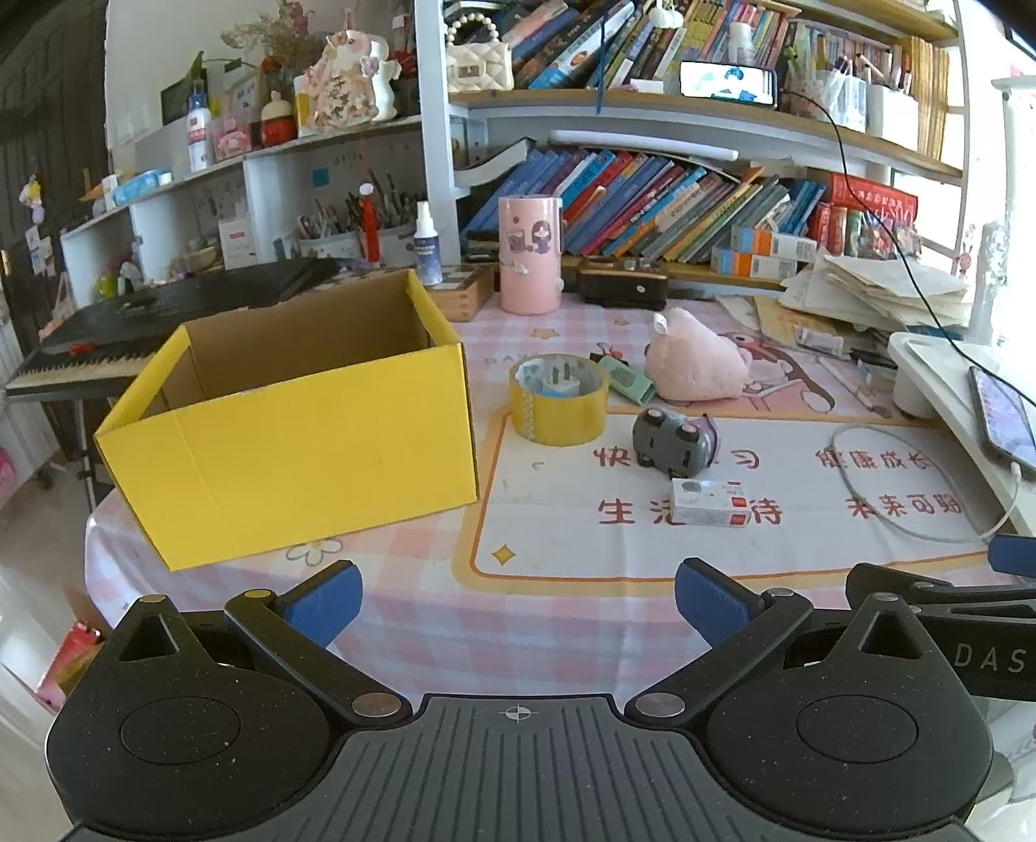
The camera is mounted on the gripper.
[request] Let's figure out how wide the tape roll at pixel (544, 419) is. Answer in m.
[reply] 0.077 m
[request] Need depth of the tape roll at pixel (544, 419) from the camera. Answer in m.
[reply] 0.377 m
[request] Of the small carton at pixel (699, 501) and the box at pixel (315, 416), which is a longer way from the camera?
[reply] the small carton
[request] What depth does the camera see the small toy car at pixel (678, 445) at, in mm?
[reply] 332 mm
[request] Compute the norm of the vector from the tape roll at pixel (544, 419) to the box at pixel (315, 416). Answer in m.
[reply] 0.182 m
